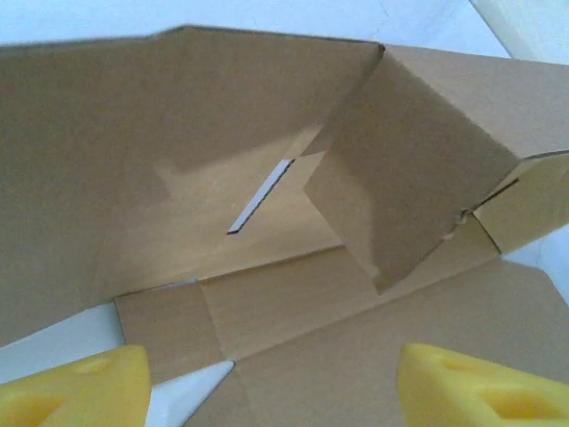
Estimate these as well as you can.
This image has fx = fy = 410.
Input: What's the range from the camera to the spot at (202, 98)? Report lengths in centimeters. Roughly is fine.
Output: 9 cm or so.
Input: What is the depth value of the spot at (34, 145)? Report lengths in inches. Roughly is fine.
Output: Estimated at 3 in.
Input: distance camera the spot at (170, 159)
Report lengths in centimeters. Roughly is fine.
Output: I'd estimate 11 cm.
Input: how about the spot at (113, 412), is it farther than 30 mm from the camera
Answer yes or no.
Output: yes
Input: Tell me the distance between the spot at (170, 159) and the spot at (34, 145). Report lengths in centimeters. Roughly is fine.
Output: Roughly 3 cm in a straight line.
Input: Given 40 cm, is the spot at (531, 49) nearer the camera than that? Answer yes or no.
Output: no
